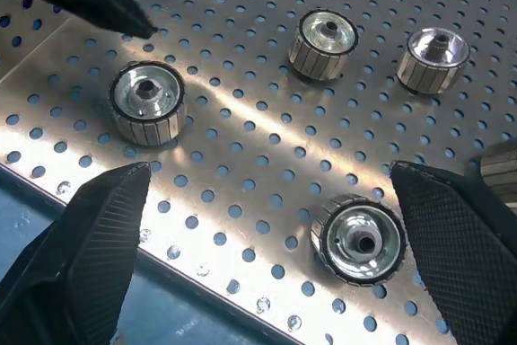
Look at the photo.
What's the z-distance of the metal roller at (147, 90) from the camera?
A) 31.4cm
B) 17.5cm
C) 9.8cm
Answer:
B)
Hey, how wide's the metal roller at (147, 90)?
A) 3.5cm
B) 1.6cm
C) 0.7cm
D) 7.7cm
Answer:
A)
